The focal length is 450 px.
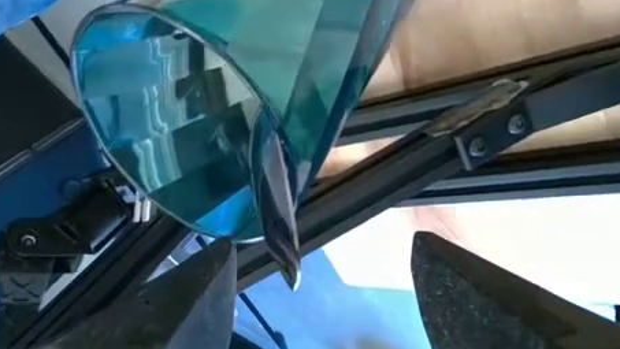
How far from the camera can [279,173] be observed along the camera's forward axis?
128 mm

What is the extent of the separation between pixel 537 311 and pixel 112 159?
0.489 feet

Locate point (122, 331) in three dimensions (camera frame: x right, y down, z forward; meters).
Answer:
(-0.025, 0.021, 0.058)

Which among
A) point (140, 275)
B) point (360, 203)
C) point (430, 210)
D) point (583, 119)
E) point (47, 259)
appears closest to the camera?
point (360, 203)

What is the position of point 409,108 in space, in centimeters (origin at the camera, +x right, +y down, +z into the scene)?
(5.8, -3.8, 26.6)

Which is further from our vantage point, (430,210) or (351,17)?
(430,210)

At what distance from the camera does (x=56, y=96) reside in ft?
7.047

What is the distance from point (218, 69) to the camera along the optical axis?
176 mm

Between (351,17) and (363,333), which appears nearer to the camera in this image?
(351,17)

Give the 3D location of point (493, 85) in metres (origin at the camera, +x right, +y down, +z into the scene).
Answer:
(0.089, -0.044, 0.224)

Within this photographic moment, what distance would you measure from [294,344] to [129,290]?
2.466 metres

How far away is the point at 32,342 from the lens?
0.744 ft

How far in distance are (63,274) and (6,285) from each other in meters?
0.053

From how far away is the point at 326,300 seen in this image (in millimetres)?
2050

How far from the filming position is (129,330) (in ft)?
0.193

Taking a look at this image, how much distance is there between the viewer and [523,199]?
263mm

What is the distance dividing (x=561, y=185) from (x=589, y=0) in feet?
0.307

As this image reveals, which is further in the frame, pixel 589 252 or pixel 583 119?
pixel 589 252

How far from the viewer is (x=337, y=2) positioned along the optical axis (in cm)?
15.7

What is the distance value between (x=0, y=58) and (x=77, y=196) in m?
2.013

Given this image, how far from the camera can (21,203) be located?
1.939m

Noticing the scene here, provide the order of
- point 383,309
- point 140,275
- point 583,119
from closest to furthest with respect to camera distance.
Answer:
1. point 583,119
2. point 140,275
3. point 383,309

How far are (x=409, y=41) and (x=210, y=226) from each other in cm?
15.8
